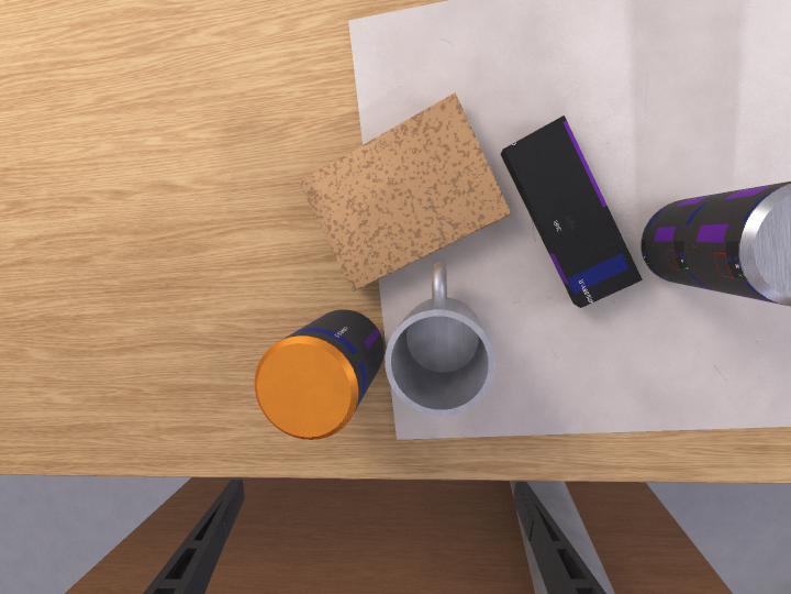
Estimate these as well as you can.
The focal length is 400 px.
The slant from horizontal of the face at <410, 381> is 89 deg.
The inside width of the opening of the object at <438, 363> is 68 millimeters.
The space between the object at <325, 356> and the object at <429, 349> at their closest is 15 millimeters.
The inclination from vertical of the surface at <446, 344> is 90 deg.
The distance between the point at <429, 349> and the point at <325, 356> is 121 millimeters.
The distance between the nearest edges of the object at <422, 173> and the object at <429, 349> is 14 millimeters.
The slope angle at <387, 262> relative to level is 0 deg.
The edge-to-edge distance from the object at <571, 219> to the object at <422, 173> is 14 millimeters.
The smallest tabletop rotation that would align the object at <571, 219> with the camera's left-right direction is 62 deg.
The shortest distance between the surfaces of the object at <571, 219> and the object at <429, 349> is 75 millimeters.
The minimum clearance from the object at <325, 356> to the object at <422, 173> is 20 millimeters.
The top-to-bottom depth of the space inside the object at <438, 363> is 74 millimeters.
